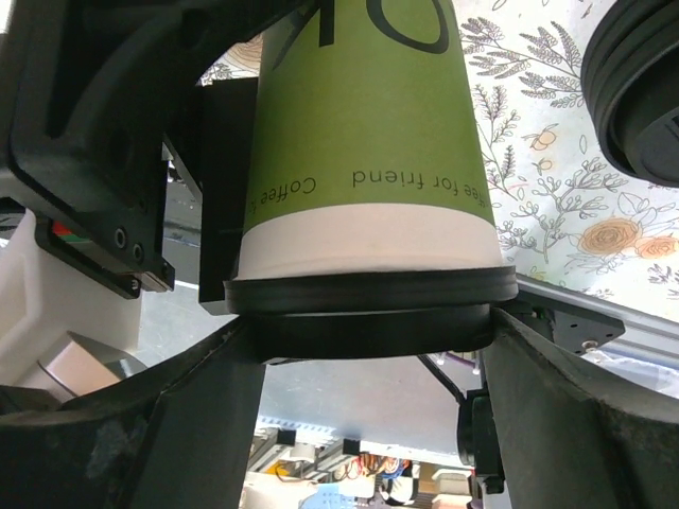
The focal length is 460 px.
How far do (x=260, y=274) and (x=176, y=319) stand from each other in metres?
0.38

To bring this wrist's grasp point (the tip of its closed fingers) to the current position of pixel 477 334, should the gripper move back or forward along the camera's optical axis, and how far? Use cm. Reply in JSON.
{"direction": "back", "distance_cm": 3.7}

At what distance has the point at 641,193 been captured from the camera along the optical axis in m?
0.27

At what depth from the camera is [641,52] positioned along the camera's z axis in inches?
6.55

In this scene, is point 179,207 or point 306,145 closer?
point 306,145

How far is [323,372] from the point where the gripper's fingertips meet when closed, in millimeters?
410

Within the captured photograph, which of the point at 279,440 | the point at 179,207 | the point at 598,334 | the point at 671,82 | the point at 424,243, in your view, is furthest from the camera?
the point at 279,440

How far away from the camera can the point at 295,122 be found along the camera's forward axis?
11.7 centimetres

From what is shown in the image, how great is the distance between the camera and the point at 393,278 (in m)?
0.10

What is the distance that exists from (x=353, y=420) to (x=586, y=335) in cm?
39.1

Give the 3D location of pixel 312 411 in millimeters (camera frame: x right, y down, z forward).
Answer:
(-38, 228, 667)

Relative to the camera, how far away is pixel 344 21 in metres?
0.12

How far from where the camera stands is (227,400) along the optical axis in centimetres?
8.8

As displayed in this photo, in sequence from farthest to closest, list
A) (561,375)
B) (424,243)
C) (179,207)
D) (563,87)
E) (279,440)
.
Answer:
(279,440) → (179,207) → (563,87) → (424,243) → (561,375)

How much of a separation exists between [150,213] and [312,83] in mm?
64

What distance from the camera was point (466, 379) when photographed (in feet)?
1.69

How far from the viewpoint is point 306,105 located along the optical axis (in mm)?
116

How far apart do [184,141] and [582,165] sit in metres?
0.22

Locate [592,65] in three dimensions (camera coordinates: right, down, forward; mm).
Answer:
(114, -85, 197)

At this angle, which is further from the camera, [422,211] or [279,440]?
[279,440]

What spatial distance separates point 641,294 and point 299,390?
0.41 meters

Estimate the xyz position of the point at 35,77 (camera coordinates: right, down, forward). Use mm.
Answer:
(-56, -32, 89)

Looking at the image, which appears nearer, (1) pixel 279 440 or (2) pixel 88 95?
(2) pixel 88 95

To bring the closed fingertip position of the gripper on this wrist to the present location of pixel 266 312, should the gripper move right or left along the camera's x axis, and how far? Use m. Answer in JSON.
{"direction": "left", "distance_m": 0.028}

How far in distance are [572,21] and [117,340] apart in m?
0.22

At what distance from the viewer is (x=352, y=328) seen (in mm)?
105

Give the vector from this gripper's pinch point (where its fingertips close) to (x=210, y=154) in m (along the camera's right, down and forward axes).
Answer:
(-0.063, -0.060, 0.040)
